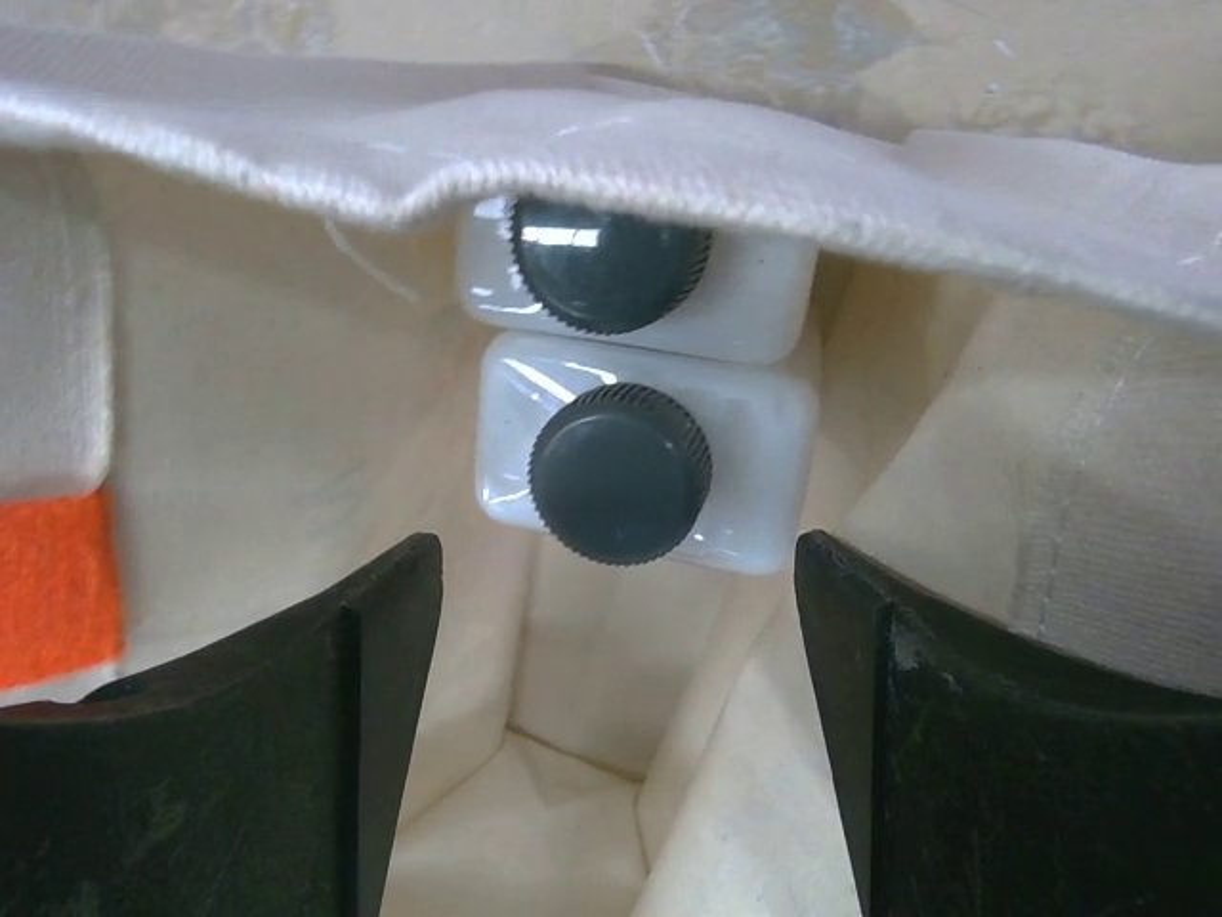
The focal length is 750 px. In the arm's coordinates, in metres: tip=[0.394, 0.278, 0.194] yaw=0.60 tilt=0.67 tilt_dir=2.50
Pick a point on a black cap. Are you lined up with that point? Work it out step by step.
Black cap: pixel (621, 459)
Going straight down, the gripper lands at: (617, 548)
Gap right in the picture ≈ 0.001 m
Gap up in the picture ≈ 0.020 m
Picture right, in the arm's axes = (cos(yaw), sin(yaw)) = (cos(0.60), sin(0.60)) = (0.825, 0.565)
Picture up, in the arm's axes = (-sin(yaw), cos(yaw)) = (-0.565, 0.825)
Move = gap right × picture right + gap up × picture up = 0.001 × (0.825, 0.565) + 0.020 × (-0.565, 0.825) = (-0.010, 0.017) m
New position = tip + move = (0.394, 0.278) + (-0.010, 0.017) = (0.384, 0.295) m
Distance to move = √((-0.010)² + 0.017²) = 0.01972 m
Lined up (within 0.02 m)? 0.01972 < 0.02, so yes
